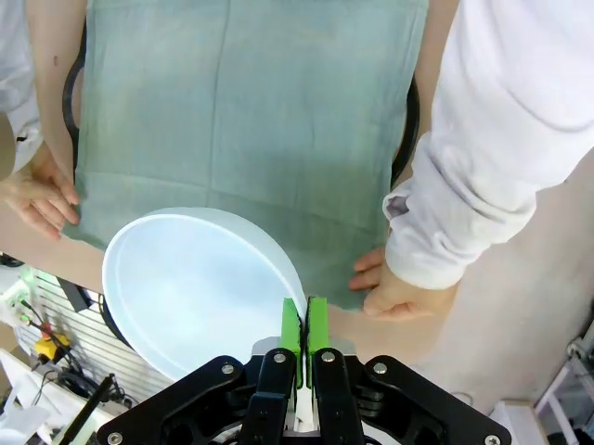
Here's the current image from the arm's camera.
the point at [244, 17] depth: 30.3 cm.
the dark tray at [409, 121] depth: 29.6 cm.
the light blue bowl at [195, 287] depth: 17.4 cm.
the point at [590, 168] depth: 105.6 cm.
